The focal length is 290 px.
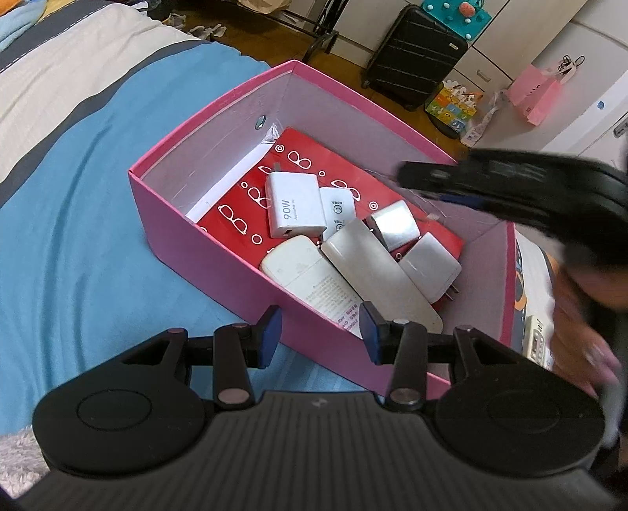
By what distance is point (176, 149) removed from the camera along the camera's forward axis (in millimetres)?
179

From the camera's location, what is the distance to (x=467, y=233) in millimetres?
309

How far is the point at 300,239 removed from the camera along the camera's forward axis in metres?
0.252

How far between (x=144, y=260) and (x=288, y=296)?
6.20 inches

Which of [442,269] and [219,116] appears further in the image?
[442,269]

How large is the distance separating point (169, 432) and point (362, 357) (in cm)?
13.6

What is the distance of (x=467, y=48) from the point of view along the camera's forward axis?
40.50 inches

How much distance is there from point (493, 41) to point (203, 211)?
1.675m

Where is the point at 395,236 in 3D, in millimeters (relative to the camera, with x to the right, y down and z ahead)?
(74, -6, 279)

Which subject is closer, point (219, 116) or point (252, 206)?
point (219, 116)

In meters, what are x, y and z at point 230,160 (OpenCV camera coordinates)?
(-0.086, -0.081, 0.274)

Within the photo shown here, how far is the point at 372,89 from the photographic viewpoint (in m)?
1.359

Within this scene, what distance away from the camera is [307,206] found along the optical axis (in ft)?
0.831

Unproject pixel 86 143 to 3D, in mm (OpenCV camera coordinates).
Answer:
(-255, -109, 236)

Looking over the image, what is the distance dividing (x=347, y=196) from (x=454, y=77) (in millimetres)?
1542

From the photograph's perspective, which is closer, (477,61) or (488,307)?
(488,307)

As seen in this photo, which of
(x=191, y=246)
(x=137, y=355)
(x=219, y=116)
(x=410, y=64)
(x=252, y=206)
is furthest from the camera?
(x=410, y=64)

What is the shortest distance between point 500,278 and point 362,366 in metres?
0.158

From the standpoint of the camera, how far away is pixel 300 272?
240mm

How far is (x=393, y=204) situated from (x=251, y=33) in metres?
1.419

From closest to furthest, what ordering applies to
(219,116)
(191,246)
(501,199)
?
(501,199) < (191,246) < (219,116)

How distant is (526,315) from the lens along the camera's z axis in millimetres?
374

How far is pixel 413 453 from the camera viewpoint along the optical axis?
4.3 cm
